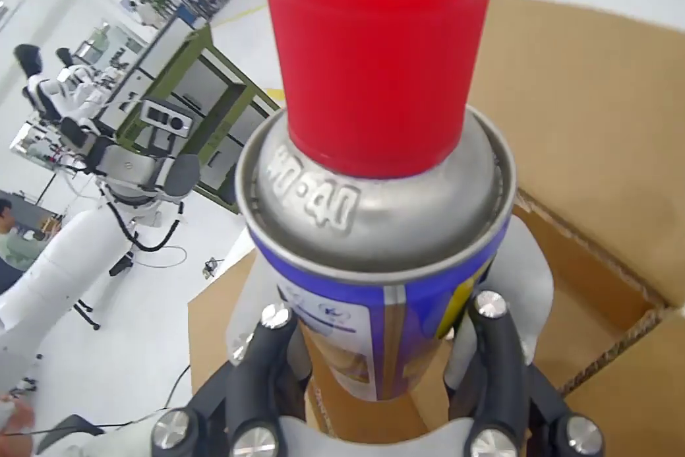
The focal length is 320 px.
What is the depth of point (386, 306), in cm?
6.9
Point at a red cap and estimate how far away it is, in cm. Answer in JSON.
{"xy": [376, 15], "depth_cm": 4.0}
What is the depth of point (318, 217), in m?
0.062
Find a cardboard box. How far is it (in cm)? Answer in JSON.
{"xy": [658, 146], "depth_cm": 15.6}
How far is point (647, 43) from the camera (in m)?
0.161
